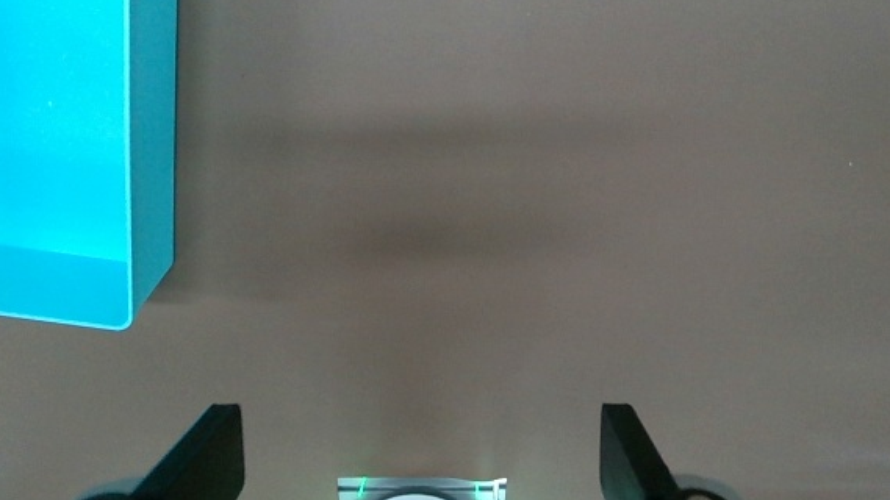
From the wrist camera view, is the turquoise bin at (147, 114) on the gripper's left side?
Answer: Yes
